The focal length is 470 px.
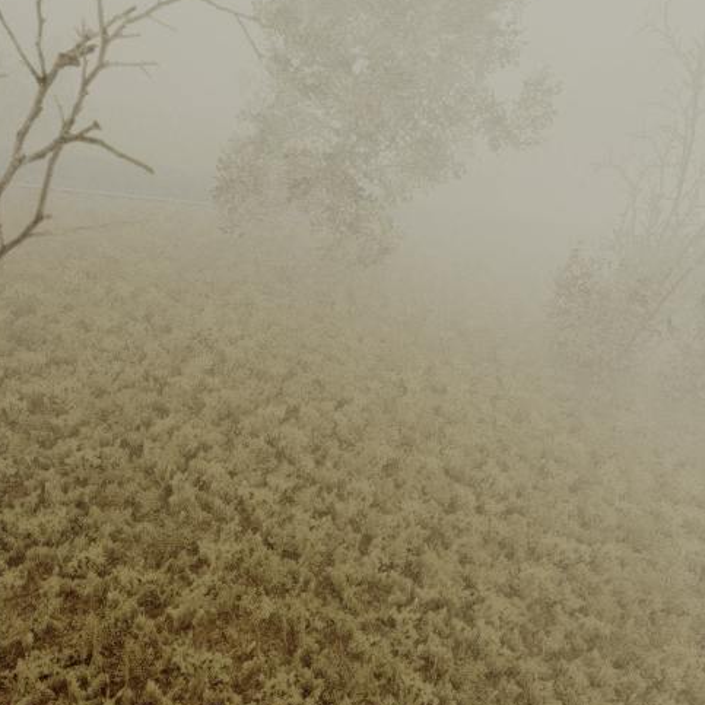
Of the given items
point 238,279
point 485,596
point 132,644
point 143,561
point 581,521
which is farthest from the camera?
point 238,279

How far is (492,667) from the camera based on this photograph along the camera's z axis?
24.2 ft

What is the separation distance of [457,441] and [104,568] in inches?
300

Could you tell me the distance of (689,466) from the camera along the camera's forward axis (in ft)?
43.4

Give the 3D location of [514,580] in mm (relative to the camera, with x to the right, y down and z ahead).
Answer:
(2704, 3841, 8466)

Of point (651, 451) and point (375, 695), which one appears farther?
point (651, 451)

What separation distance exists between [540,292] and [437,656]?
61.7 feet

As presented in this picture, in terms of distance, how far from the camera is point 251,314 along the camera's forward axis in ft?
48.2

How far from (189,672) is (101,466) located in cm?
399

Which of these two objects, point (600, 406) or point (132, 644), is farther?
point (600, 406)

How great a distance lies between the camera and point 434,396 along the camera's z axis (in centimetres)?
1272

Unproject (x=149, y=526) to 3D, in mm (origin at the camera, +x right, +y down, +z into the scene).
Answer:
(-3248, 2747, 7312)

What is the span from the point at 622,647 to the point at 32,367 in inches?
477

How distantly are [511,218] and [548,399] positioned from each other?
1051 inches

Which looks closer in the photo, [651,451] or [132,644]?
[132,644]

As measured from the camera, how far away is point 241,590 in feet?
23.4

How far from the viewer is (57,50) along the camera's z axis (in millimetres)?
27268

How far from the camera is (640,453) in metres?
12.7

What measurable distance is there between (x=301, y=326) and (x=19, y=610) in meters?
9.57

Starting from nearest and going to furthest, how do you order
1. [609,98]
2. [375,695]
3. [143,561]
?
[375,695], [143,561], [609,98]

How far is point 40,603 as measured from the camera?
6245 mm
